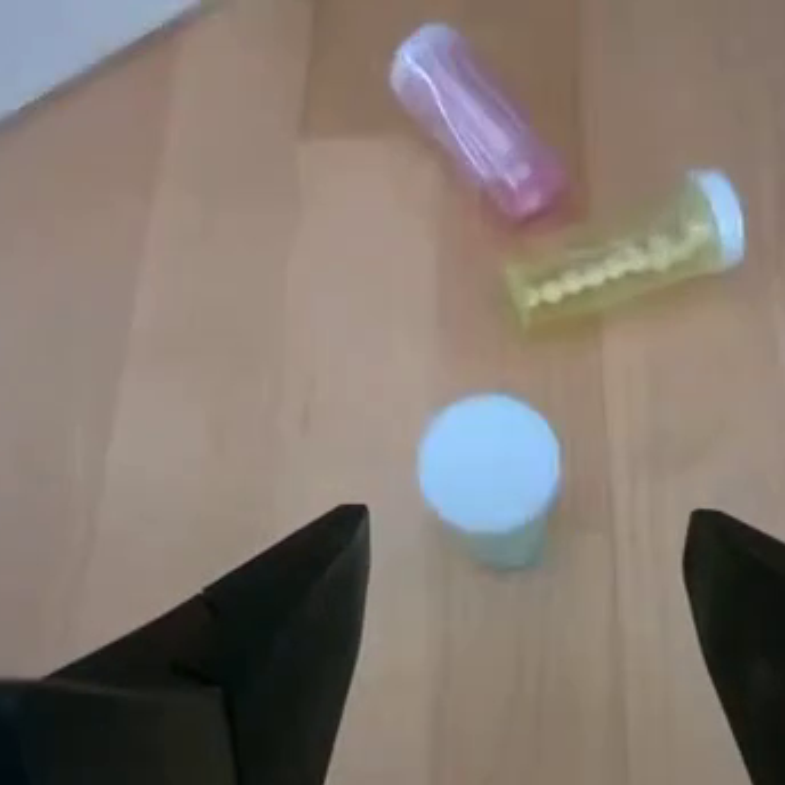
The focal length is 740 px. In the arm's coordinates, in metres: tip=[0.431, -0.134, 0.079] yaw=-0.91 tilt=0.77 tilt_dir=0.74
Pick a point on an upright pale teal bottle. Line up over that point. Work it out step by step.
Upright pale teal bottle: at (491, 478)
Going straight down, the gripper lands at: (530, 628)
Offset right in the image ~ -0.006 m
Offset up in the image ~ 0.017 m
Image right, in the arm's axes = (cos(yaw), sin(yaw)) = (cos(-0.91), sin(-0.91)) = (0.614, -0.790)
Image up, in the arm's axes = (-sin(yaw), cos(yaw)) = (0.790, 0.614)
Move = offset right * image right + offset up * image up = -0.006 * (0.614, -0.790) + 0.017 * (0.790, 0.614) = (0.010, 0.015) m
New position = tip + move = (0.431, -0.134) + (0.010, 0.015) = (0.441, -0.119) m
Distance to move = sqrt(0.010**2 + 0.015**2) = 0.018 m
Lined up to begin with (within 0.02 m)? 0.018 < 0.02, so yes
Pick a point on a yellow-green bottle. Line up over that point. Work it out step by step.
Yellow-green bottle: at (624, 259)
Going straight down, the gripper lands at: (530, 628)
Offset right in the image ~ 0.030 m
Offset up in the image ~ 0.094 m
Image right, in the arm's axes = (cos(yaw), sin(yaw)) = (cos(-0.91), sin(-0.91)) = (0.614, -0.790)
Image up, in the arm's axes = (-sin(yaw), cos(yaw)) = (0.790, 0.614)
Move = offset right * image right + offset up * image up = 0.030 * (0.614, -0.790) + 0.094 * (0.790, 0.614) = (0.093, 0.034) m
New position = tip + move = (0.431, -0.134) + (0.093, 0.034) = (0.524, -0.100) m
Distance to move = sqrt(0.093**2 + 0.034**2) = 0.099 m
Lined up to begin with (within 0.02 m)? 0.099 >= 0.02, so no
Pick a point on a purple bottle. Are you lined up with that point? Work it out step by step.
Purple bottle: at (473, 122)
Going straight down, the gripper lands at: (530, 628)
Offset right in the image ~ -0.011 m
Offset up in the image ~ 0.142 m
Image right, in the arm's axes = (cos(yaw), sin(yaw)) = (cos(-0.91), sin(-0.91)) = (0.614, -0.790)
Image up, in the arm's axes = (-sin(yaw), cos(yaw)) = (0.790, 0.614)
Move = offset right * image right + offset up * image up = -0.011 * (0.614, -0.790) + 0.142 * (0.790, 0.614) = (0.105, 0.096) m
New position = tip + move = (0.431, -0.134) + (0.105, 0.096) = (0.536, -0.038) m
Distance to move = sqrt(0.105**2 + 0.096**2) = 0.142 m
Lined up (within 0.02 m)? 0.142 >= 0.02, so no
